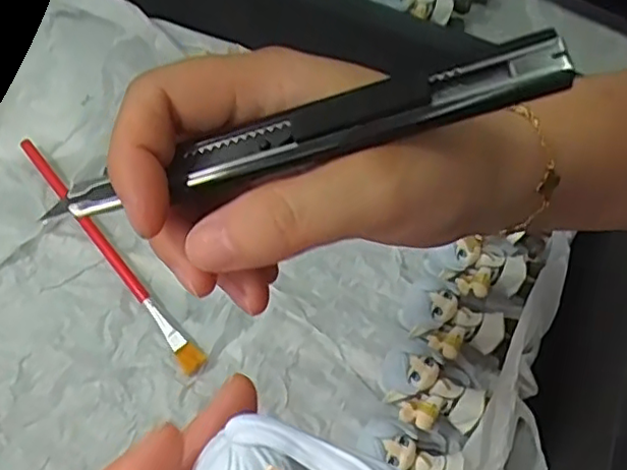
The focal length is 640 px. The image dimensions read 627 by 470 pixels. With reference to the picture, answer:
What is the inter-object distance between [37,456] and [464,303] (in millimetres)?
216

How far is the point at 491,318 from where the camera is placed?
1.063ft

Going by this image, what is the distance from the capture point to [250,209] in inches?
6.04

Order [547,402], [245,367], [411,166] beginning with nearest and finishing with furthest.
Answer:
[411,166]
[547,402]
[245,367]

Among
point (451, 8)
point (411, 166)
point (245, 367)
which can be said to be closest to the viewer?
point (411, 166)

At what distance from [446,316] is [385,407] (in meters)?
0.05

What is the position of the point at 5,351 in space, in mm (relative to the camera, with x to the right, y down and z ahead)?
(-148, 56, 309)

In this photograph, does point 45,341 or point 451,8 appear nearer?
point 45,341

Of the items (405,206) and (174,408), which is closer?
(405,206)

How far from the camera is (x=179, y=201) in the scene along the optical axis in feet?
0.57

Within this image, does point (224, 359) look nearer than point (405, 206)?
No

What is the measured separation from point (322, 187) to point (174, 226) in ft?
0.15

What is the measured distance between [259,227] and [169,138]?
3.6cm

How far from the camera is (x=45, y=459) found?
287 millimetres

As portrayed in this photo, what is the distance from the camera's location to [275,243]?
0.505 ft

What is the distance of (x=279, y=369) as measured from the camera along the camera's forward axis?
1.048 ft

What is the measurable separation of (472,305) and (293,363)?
0.10 metres

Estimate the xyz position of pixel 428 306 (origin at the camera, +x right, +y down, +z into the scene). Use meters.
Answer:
(0.057, 0.035, 0.319)

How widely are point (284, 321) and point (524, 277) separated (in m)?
0.13

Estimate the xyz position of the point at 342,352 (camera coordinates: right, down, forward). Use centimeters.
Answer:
(1.5, 6.0, 32.9)

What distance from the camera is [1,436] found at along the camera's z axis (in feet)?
0.96

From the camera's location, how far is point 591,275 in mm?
333

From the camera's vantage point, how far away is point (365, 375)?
1.067 feet
